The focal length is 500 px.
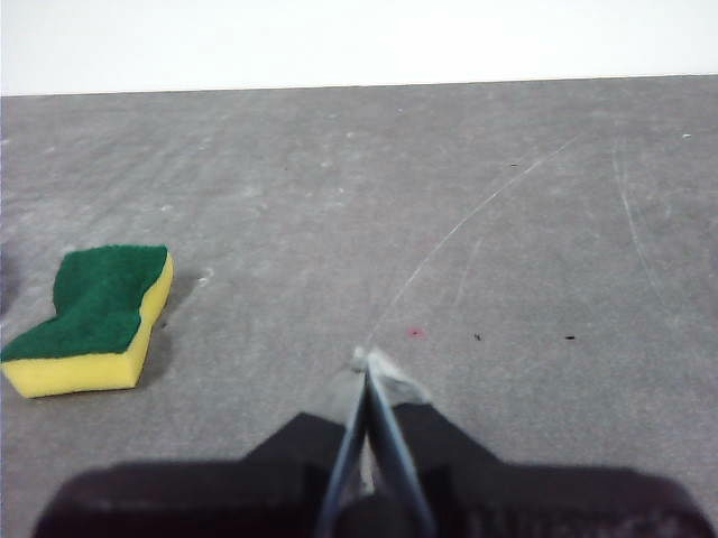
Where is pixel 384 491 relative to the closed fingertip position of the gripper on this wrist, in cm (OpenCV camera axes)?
(0.3, 2.0, -3.0)

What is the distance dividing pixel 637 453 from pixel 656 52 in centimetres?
65.6

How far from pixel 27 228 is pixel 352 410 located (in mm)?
451

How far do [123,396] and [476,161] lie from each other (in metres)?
0.374

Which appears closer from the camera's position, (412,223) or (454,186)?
(412,223)

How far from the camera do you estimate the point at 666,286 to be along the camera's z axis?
0.331m

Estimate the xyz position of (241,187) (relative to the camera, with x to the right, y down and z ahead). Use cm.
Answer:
(-12.1, -7.7, 48.4)

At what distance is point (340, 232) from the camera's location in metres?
0.407

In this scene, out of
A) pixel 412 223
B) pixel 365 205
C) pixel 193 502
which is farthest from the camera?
pixel 365 205

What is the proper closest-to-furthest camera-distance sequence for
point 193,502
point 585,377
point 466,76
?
point 193,502 → point 585,377 → point 466,76

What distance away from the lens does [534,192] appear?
44.6 centimetres

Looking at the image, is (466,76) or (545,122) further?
(466,76)

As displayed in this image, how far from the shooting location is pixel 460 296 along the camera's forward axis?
33.4 cm

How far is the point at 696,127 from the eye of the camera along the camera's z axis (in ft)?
1.804

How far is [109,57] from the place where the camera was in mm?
747

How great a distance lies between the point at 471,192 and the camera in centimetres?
45.2

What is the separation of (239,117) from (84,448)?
492 millimetres

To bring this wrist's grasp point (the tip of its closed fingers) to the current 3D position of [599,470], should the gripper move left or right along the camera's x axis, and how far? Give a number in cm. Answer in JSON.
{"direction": "right", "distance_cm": 2.7}

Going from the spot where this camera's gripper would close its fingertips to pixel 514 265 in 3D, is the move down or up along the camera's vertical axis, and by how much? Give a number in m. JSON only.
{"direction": "up", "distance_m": 0.028}

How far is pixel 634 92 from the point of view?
657 millimetres

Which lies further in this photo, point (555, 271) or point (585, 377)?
point (555, 271)

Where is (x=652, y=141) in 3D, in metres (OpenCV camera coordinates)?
(0.291, -0.129, 0.521)

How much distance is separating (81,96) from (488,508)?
89.0 centimetres

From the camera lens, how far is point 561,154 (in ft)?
1.669

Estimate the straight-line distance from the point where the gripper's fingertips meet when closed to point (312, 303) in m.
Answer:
0.205

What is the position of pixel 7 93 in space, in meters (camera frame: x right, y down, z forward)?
(-0.563, -0.272, 0.788)

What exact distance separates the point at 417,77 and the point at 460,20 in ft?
0.303
